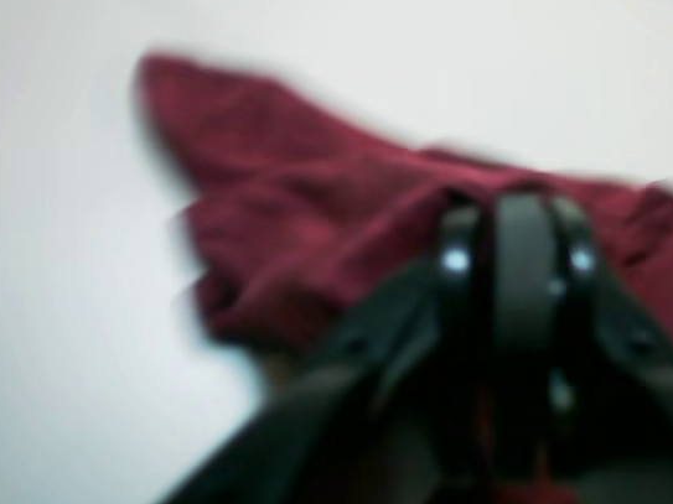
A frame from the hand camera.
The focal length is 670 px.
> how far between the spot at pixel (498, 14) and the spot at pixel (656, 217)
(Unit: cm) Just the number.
18.8
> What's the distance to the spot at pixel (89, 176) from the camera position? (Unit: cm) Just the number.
35.8
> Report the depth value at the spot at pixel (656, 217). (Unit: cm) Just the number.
35.9
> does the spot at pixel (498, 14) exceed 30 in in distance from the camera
no
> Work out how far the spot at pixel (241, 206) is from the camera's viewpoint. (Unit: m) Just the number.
0.331
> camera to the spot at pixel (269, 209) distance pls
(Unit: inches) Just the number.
12.8
